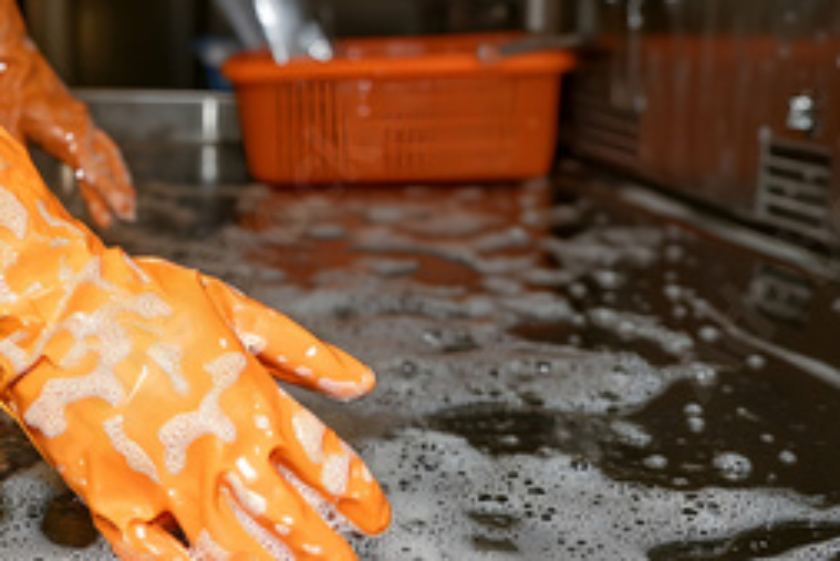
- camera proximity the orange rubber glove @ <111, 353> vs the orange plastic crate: the orange rubber glove
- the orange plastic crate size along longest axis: 32 cm
